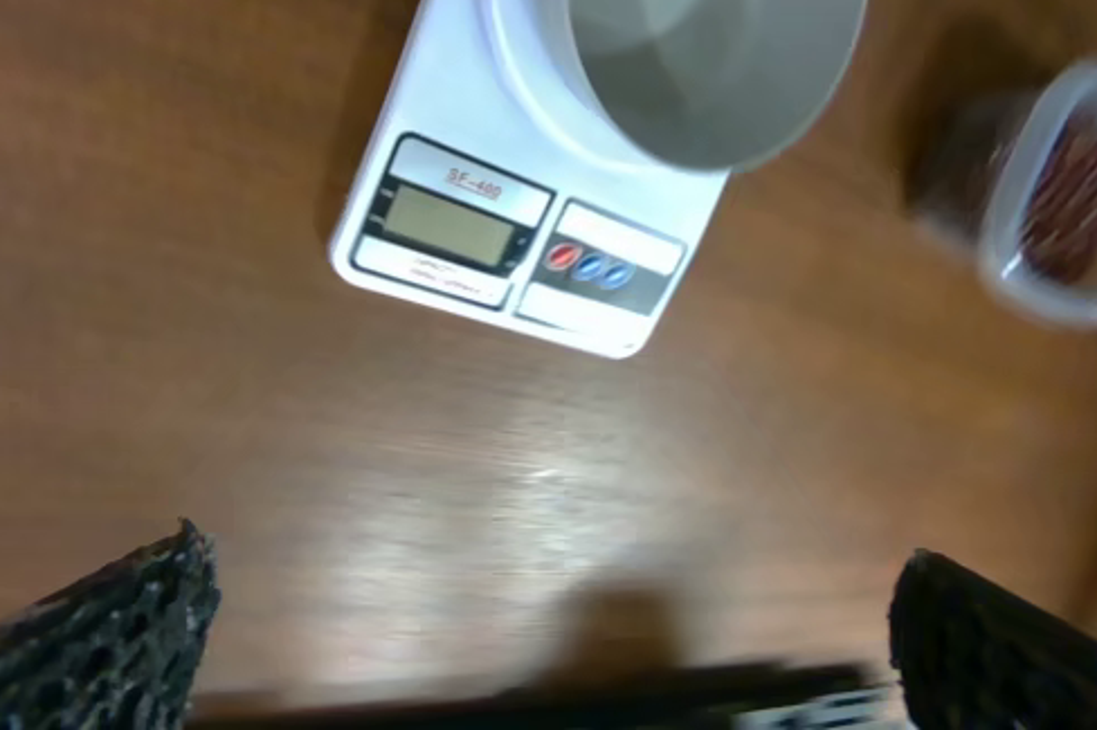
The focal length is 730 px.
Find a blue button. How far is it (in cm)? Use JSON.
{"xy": [592, 266], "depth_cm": 31.8}
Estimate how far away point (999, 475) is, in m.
0.584
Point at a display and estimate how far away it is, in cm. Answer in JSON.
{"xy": [437, 223], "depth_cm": 28.0}
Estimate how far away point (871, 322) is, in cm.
44.6
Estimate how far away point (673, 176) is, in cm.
31.6
